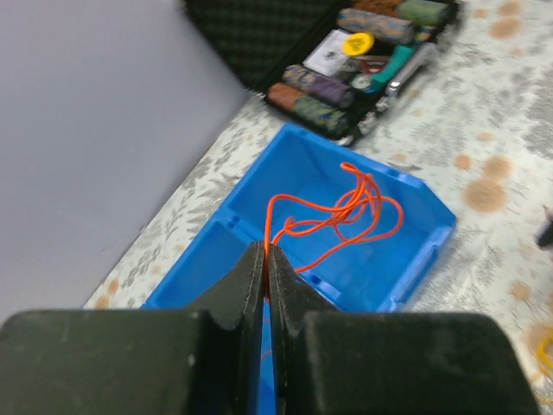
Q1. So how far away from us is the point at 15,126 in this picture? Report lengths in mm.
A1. 449 mm

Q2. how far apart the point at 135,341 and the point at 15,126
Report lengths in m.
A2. 0.545 m

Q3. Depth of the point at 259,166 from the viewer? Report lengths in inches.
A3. 17.7 in

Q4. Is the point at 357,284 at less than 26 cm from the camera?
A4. no

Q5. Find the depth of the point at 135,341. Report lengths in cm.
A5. 3.2 cm

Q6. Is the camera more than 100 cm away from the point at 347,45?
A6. no

